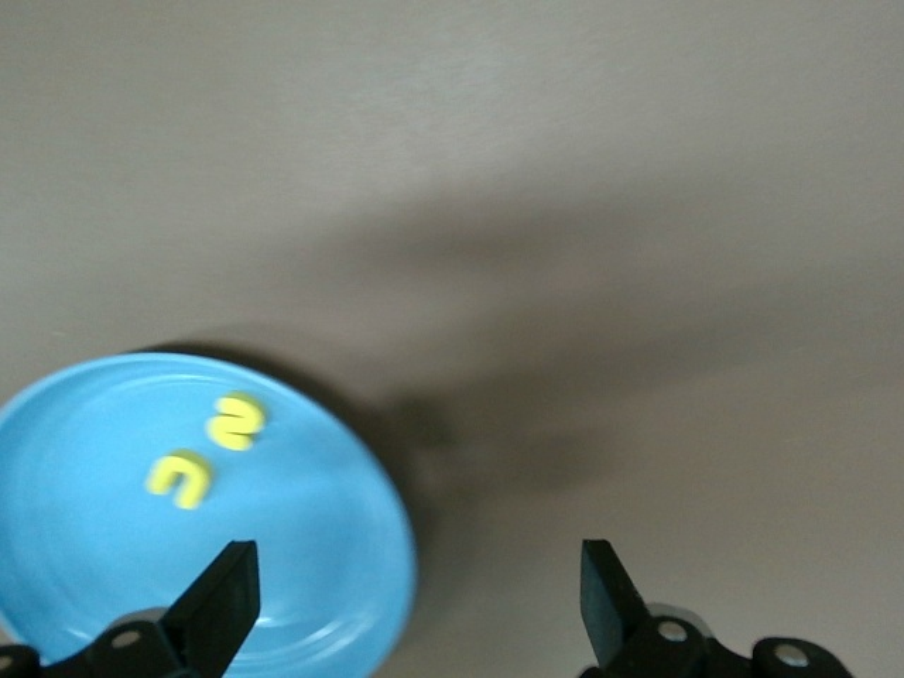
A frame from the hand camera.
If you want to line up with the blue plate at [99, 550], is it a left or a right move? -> Left, that's it.
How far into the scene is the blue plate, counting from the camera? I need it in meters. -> Depth: 0.263 m.
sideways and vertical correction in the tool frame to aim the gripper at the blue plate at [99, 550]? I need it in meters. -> You'd move 0.163 m left and 0.046 m down.
